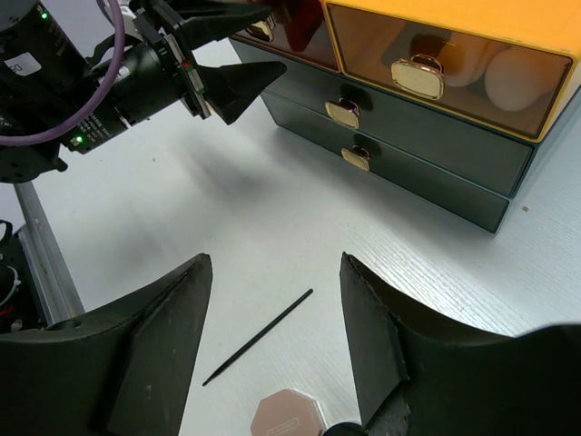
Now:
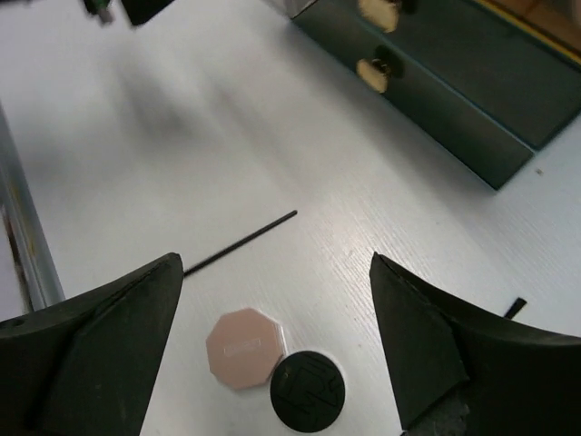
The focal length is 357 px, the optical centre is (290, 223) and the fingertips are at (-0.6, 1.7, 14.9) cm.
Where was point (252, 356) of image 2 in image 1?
out of view
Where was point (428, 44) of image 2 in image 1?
[390, 131]
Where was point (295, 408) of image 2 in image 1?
out of view
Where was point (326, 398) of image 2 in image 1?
out of view
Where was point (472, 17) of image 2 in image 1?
[410, 109]
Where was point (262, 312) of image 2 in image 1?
[298, 391]
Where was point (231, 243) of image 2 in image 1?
[261, 330]
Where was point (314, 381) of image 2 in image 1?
out of view
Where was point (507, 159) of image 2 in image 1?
[492, 206]
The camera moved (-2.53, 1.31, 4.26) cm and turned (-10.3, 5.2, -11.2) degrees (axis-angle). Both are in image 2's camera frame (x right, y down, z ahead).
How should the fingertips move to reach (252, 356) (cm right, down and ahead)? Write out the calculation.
Match in image 1: out of view, so can't triangulate
Depth by eye: about 30.0 cm
Right of the camera: about -3.3 cm
Down from the camera: about 11.3 cm
From the fingertips = (right, down, depth) - fingertips = (-3.3, 11.3, 30.0) - (-0.6, 1.7, 14.9) = (-2.7, 9.6, 15.1) cm
Between the fingers? no
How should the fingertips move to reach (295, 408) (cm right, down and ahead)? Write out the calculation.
Match in image 1: out of view, so can't triangulate
Depth by eye: about 28.4 cm
Right of the camera: about 0.4 cm
Down from the camera: about 14.9 cm
From the fingertips = (right, down, depth) - fingertips = (0.4, 14.9, 28.4) - (-0.6, 1.7, 14.9) = (1.0, 13.2, 13.5) cm
Between the fingers? no
